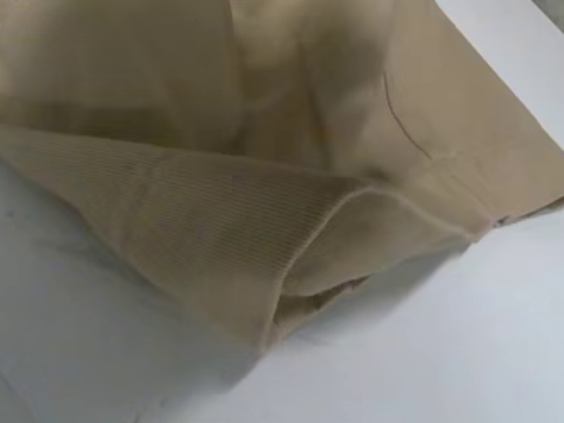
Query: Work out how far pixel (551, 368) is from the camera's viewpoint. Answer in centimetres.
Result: 23.6
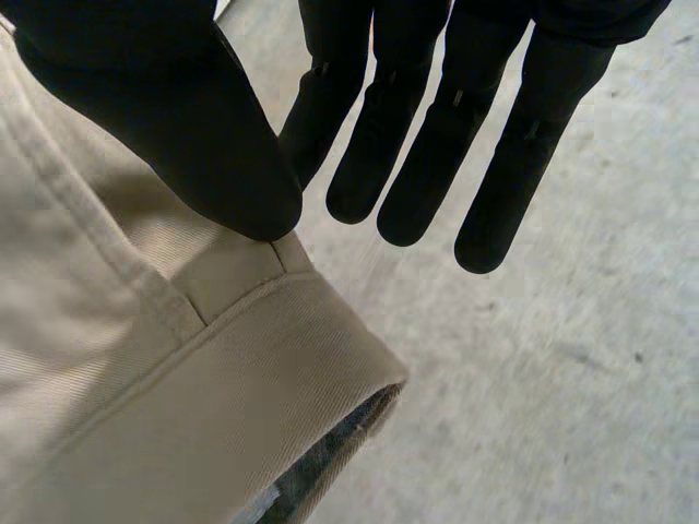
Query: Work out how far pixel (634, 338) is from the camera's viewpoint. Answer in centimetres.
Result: 53.1
